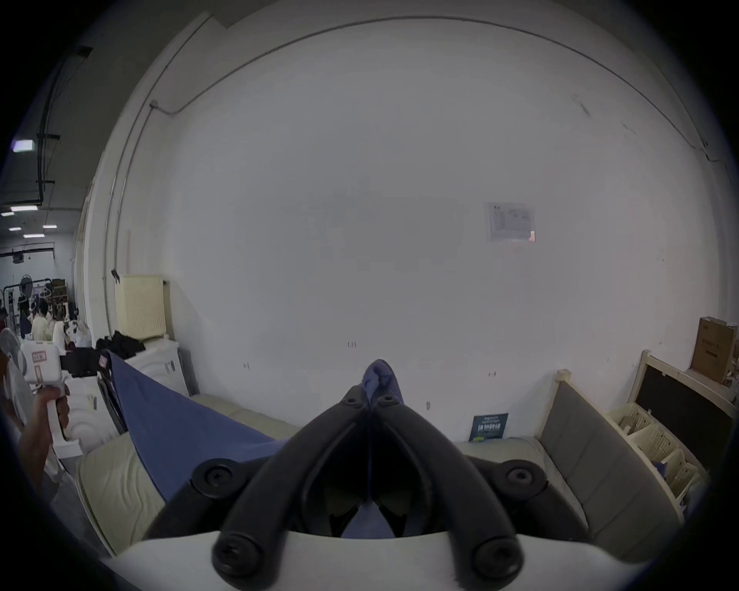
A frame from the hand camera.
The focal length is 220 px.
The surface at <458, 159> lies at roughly 0.751 m from the camera.
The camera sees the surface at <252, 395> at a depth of 1.086 m.
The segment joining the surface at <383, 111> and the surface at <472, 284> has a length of 0.895 m.
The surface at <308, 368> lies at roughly 0.977 m from the camera.
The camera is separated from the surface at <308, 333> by 0.962 m.
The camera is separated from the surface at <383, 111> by 0.790 m.
